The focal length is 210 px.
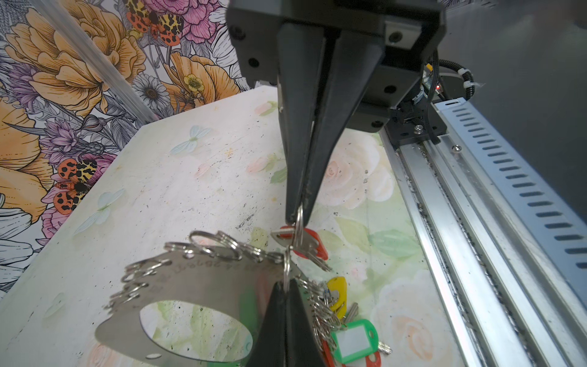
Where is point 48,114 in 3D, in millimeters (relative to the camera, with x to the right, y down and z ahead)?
(-602, -146, 521)

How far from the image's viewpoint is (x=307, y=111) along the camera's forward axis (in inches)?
3.40

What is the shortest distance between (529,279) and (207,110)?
670 mm

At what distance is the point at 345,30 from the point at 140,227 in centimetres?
43.9

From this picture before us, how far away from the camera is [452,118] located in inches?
11.62

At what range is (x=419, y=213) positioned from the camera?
0.778 ft

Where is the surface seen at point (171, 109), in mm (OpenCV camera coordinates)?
(-422, -231, 761)

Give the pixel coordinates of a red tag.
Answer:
(322, 251)

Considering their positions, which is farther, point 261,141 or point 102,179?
point 102,179

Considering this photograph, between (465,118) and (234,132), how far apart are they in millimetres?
417

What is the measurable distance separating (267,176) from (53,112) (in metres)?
0.617

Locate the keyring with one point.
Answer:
(206, 283)

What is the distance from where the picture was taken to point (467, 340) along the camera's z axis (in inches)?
6.38

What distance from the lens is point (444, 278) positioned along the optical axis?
0.190m

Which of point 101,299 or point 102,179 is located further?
point 102,179

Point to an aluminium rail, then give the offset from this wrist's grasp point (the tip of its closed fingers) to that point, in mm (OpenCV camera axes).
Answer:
(445, 222), offset (170, -5, 125)

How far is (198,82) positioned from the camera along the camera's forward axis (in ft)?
2.245

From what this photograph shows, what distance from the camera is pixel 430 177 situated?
10.08 inches

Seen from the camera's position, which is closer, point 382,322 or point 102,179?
point 382,322

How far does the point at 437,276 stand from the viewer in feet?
0.633
